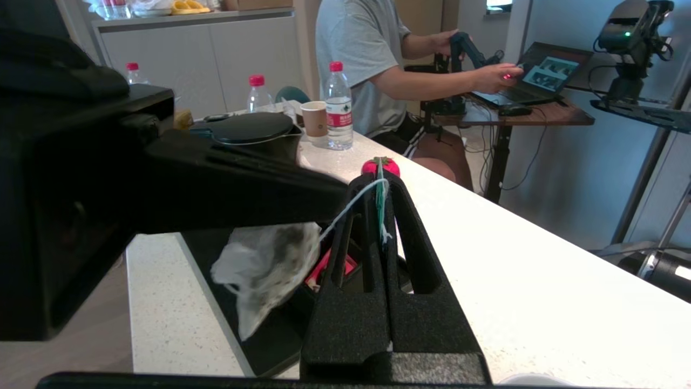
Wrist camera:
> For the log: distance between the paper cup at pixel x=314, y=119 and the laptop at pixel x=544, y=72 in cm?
101 centimeters
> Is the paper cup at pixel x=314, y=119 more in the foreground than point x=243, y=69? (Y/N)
Y
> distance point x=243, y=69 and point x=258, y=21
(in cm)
30 centimeters
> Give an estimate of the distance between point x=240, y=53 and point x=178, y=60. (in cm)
34 centimeters
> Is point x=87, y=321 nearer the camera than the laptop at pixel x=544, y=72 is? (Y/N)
N
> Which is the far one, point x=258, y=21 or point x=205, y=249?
point x=258, y=21
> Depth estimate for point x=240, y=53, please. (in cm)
207 centimeters
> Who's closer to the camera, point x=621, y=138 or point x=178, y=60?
point x=621, y=138
